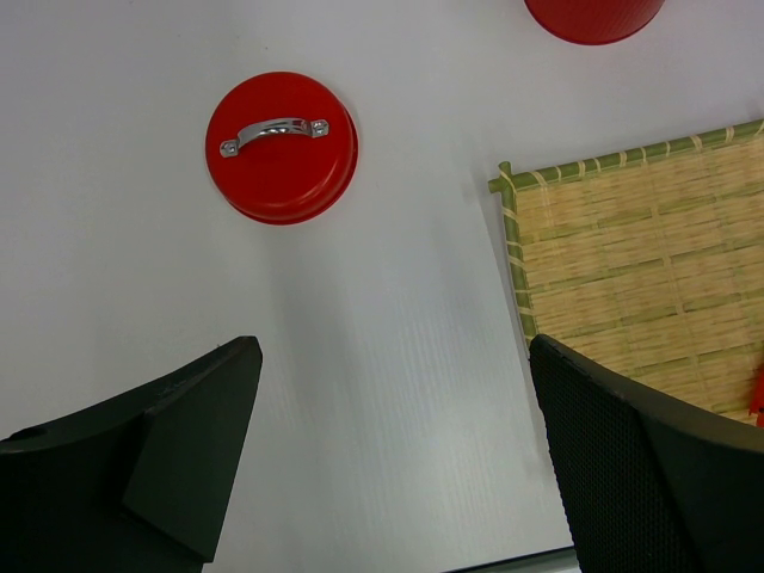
left or right to line up w/ the round red lid at (282, 142)?
Answer:
left
Would a 5 inches advance of the TCP along its approach vector fall short of the round red lid at (282, 142)?
Answer:
yes
